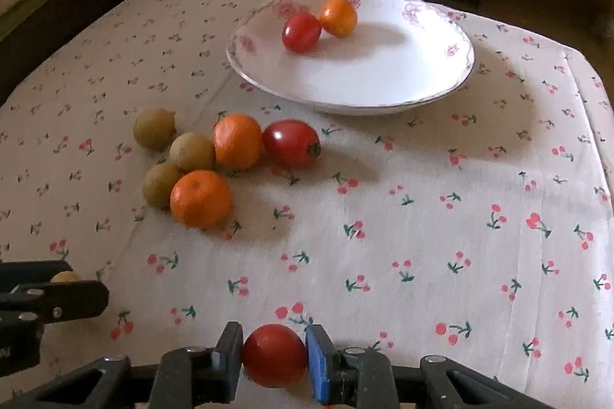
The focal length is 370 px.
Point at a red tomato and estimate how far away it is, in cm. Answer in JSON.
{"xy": [272, 355], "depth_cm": 12.7}
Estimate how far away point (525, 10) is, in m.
0.758
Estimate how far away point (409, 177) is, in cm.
21.2
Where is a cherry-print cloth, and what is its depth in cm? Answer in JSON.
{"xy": [474, 227], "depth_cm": 19.1}
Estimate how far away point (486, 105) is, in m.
0.234
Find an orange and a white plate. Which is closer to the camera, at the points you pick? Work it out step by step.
Orange: at (200, 200), depth ≈ 19.7 cm
White plate: at (405, 54), depth ≈ 26.0 cm
Depths: 19.7 < 26.0
Answer: orange
